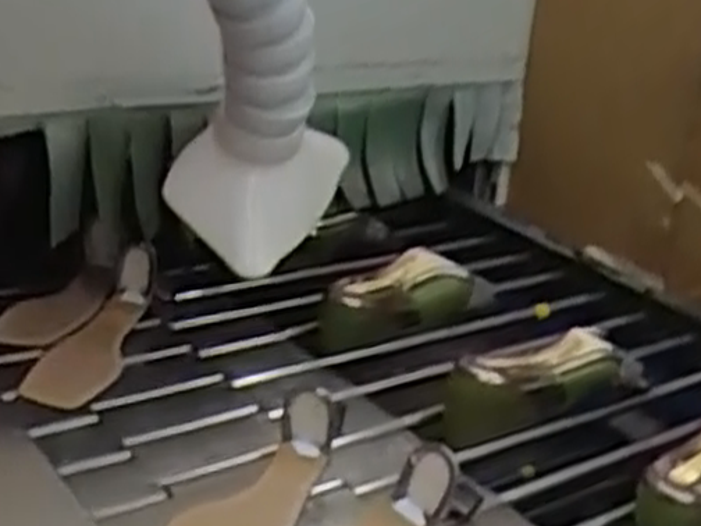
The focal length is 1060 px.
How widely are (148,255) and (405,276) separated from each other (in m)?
0.28

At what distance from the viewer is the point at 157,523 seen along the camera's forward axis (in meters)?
0.79

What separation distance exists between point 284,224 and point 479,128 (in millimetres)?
508

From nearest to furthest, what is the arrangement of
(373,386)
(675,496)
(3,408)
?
(675,496), (3,408), (373,386)

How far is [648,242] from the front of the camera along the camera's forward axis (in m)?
1.24

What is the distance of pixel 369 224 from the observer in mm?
1368

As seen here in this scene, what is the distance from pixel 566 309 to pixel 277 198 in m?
0.50

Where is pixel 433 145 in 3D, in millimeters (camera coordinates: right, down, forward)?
(107, -152, 1377)

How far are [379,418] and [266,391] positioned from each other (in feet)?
0.35

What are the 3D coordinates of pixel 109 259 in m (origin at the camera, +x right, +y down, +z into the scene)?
(-0.280, -0.004, 1.241)

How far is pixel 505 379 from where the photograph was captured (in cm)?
96.6

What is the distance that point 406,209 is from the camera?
58.99 inches

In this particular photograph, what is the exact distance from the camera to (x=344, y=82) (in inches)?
51.01

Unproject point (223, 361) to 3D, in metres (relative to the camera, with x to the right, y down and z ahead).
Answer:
(-0.126, 0.097, 1.053)

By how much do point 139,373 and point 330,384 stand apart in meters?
0.18

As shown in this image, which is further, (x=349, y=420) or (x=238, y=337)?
(x=238, y=337)

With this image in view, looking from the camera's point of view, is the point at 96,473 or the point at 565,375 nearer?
the point at 96,473

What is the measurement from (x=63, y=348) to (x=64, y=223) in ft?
0.41

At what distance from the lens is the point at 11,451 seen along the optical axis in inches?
32.86

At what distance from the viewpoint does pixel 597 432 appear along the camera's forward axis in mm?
1095

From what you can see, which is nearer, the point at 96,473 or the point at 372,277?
the point at 96,473

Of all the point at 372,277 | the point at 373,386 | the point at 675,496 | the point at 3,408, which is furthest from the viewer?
the point at 372,277

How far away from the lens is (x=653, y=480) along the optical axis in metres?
0.82
